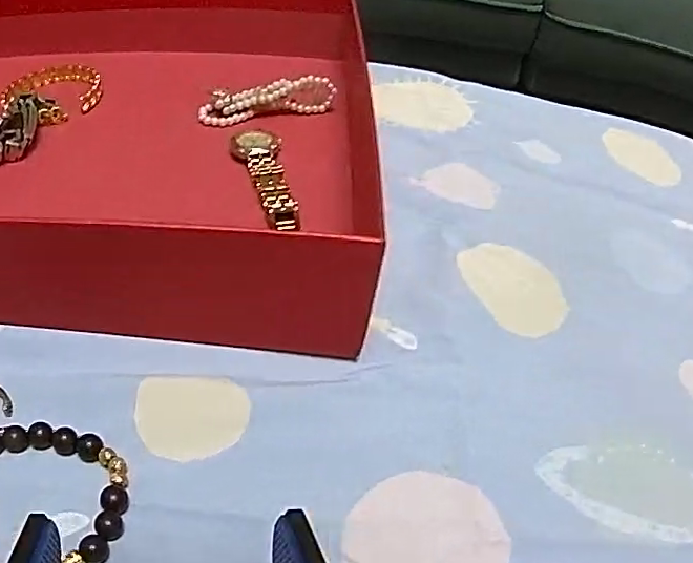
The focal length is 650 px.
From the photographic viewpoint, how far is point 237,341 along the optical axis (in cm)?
20.6

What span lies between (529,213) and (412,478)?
0.493ft

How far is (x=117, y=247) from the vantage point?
0.178 m

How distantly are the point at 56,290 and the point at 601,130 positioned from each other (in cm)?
31.6

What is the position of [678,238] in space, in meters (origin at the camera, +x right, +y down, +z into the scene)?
(0.169, -0.025, 0.294)

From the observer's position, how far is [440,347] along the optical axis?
0.722 ft

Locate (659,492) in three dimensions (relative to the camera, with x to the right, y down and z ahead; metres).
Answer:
(0.108, 0.063, 0.188)

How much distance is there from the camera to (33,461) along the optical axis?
0.546ft

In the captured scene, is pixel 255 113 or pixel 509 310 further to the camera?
pixel 255 113

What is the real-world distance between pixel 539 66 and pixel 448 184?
713mm

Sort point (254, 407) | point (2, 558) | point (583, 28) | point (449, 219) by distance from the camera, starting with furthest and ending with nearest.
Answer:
1. point (583, 28)
2. point (449, 219)
3. point (254, 407)
4. point (2, 558)

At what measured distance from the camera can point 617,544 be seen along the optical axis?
17.2 centimetres

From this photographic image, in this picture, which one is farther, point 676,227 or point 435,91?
point 435,91

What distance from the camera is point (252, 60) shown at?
371 mm

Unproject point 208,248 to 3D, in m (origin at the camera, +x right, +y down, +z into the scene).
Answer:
(-0.038, -0.009, 0.178)

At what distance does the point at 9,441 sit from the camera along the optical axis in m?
0.167

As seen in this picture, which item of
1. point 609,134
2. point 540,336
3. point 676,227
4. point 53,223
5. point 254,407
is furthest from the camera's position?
point 609,134

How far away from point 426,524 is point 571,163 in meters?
0.224

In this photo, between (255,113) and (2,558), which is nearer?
(2,558)

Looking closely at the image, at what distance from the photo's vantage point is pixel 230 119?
312 millimetres

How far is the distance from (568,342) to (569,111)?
19.6 centimetres

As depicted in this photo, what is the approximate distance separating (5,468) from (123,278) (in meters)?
0.068

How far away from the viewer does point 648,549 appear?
17.2cm
